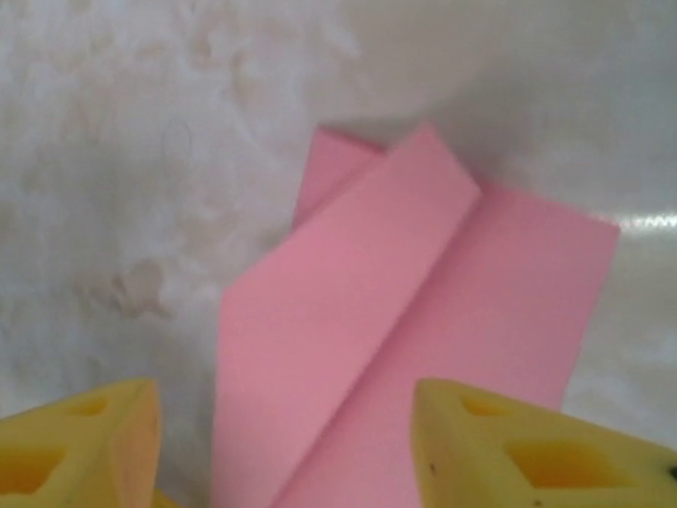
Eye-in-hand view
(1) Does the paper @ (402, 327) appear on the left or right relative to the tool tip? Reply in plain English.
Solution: Right, as far as I can tell.
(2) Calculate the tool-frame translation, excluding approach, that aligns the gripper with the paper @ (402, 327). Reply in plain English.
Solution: It's 3.6 centimetres to the right and 4.3 centimetres down.
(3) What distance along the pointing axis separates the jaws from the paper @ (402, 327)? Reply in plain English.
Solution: Something like 7.2 centimetres.
